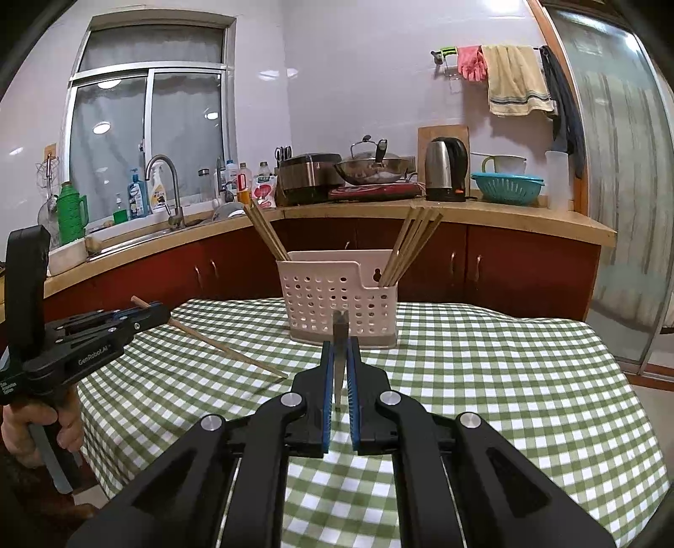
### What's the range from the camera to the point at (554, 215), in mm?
501 mm

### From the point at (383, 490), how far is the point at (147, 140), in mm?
1680 mm

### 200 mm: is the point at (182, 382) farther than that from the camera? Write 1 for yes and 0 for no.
1

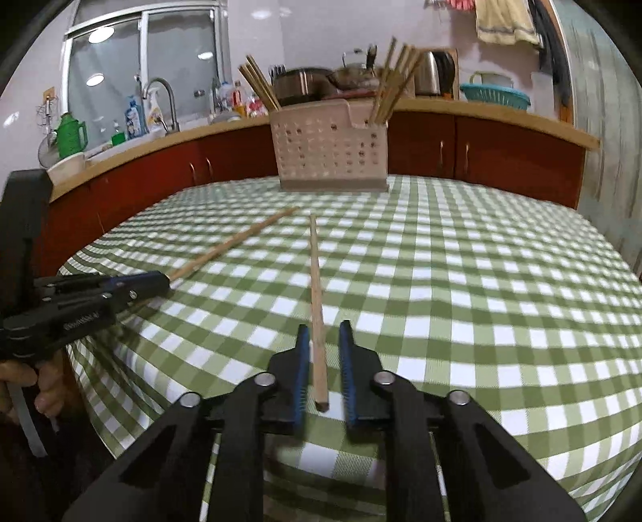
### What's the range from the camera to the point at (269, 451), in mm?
83 mm

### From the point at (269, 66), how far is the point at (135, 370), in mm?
1859 mm

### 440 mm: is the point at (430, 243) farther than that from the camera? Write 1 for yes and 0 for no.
0

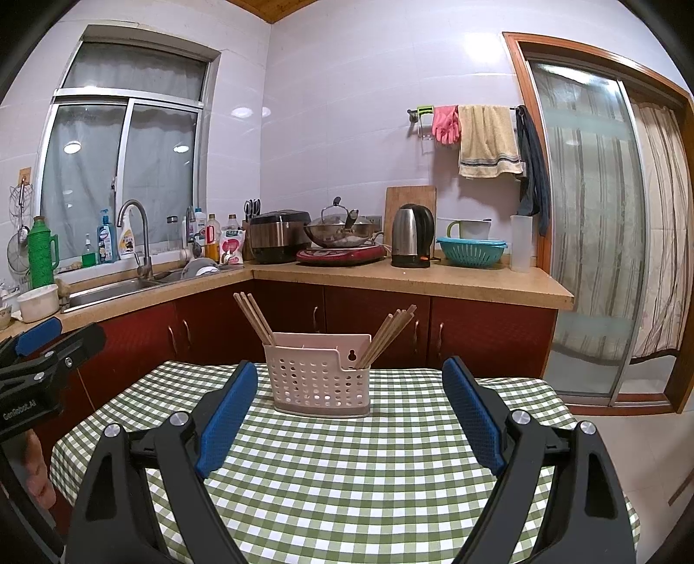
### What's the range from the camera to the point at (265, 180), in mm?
1669 mm

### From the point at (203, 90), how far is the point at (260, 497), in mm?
2083 mm

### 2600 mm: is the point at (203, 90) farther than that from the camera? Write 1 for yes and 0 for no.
0

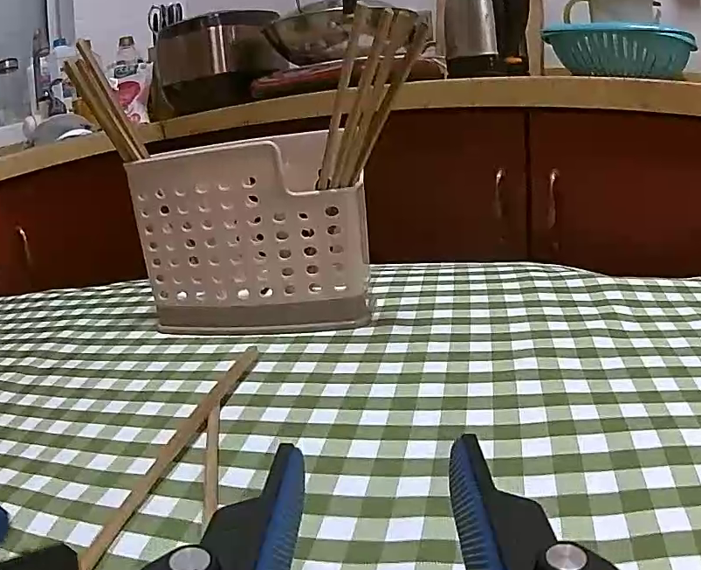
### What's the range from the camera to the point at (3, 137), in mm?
1186 mm

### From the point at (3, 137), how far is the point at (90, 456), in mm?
1310 mm

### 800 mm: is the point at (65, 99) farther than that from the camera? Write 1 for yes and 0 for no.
1

